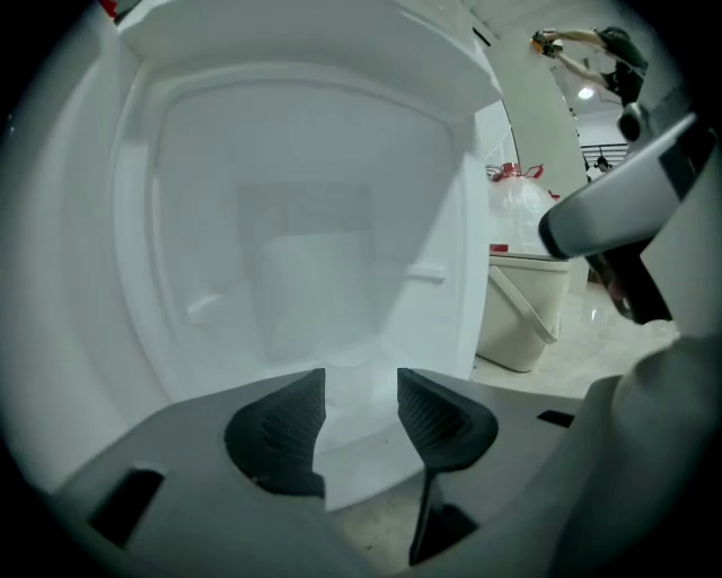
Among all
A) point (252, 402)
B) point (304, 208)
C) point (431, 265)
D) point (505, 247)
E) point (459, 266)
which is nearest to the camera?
point (252, 402)

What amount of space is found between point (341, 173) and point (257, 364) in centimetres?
31.7

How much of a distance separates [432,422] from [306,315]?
0.735ft

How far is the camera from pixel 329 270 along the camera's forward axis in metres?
0.257

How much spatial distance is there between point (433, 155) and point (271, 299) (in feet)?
0.884

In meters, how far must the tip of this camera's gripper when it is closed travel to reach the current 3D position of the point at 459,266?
0.124

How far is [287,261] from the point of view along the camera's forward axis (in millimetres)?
227

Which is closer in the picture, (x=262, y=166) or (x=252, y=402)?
(x=252, y=402)

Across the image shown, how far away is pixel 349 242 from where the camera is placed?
263mm

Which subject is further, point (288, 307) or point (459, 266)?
point (288, 307)

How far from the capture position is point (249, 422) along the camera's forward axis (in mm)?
41

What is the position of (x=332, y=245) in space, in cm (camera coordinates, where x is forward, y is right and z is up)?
(25.2, -4.5, 6.2)

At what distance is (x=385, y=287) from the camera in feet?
0.889

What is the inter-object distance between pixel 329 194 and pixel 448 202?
16.7 centimetres

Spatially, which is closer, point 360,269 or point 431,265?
point 431,265

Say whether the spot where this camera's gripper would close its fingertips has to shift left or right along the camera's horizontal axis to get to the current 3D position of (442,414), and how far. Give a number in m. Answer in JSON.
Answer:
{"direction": "right", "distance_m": 0.025}

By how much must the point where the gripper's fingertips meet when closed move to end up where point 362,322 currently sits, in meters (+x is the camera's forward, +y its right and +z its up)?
(0.190, -0.007, -0.010)

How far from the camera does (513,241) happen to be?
36.4 cm

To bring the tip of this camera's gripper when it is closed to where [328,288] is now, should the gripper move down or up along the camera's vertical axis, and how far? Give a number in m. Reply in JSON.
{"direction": "up", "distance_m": 0.051}

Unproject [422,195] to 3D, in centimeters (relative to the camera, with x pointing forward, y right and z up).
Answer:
(17.6, 7.0, 10.5)

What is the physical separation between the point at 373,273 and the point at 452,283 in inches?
5.77

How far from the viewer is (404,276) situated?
0.755ft

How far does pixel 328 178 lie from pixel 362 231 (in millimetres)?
97

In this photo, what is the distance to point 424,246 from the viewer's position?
191 mm

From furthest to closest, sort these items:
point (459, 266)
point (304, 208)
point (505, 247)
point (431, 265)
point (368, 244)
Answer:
point (505, 247)
point (368, 244)
point (304, 208)
point (431, 265)
point (459, 266)

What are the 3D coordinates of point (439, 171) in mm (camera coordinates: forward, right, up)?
(147, 80, 120)

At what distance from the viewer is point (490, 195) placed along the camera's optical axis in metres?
0.400
